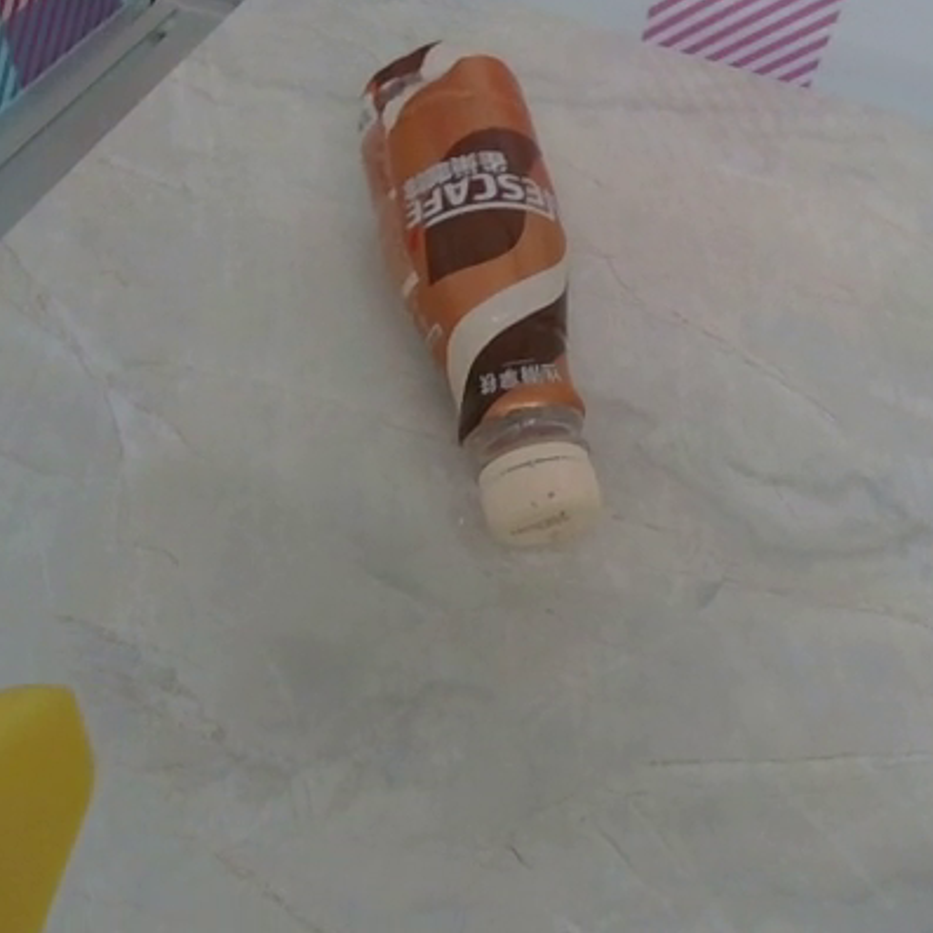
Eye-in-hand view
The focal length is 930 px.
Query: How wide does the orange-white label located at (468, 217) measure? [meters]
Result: My estimate is 0.055 m.
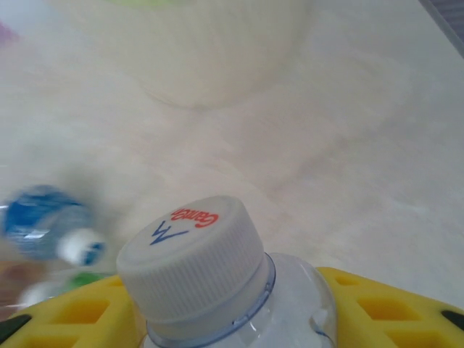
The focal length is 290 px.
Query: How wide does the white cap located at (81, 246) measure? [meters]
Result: My estimate is 0.038 m.
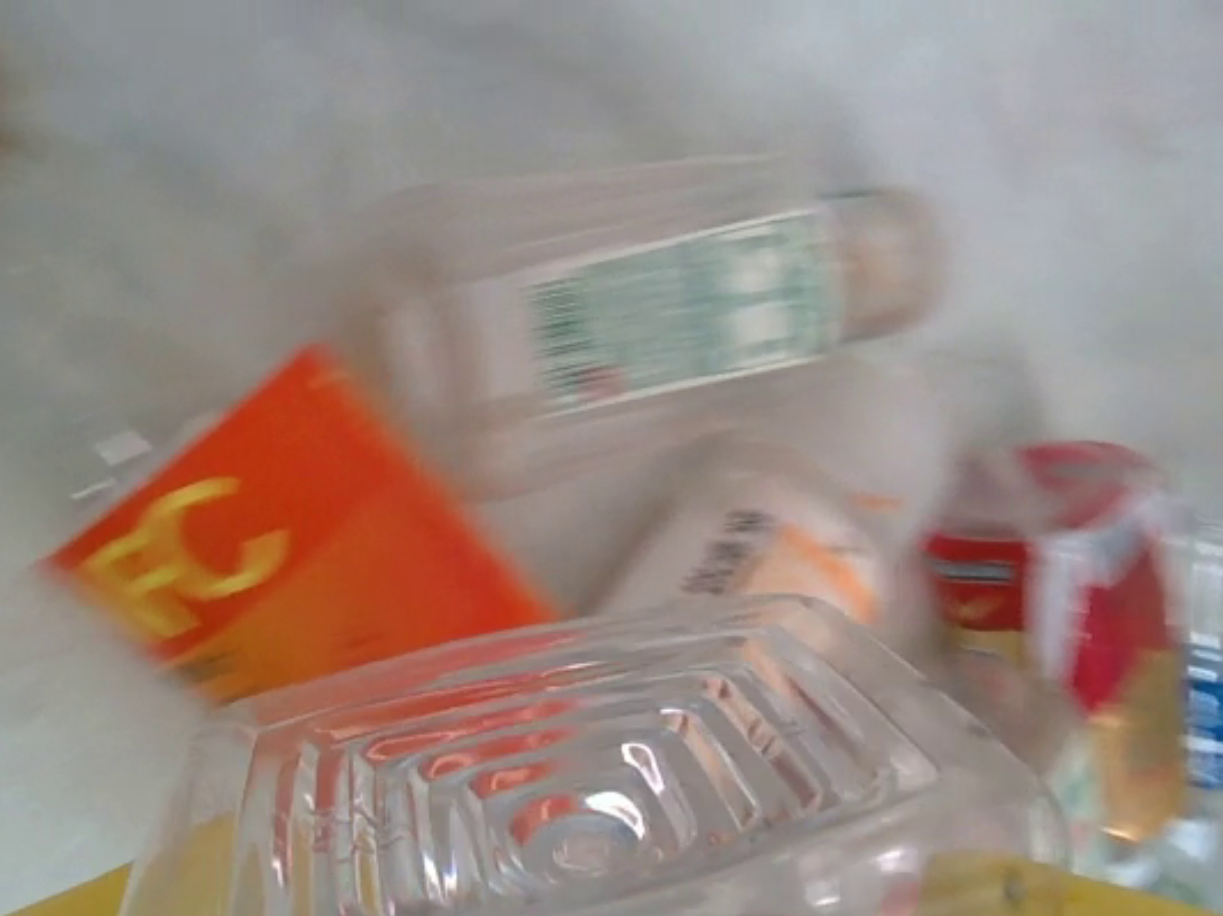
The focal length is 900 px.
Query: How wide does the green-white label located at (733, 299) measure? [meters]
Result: My estimate is 0.027 m.
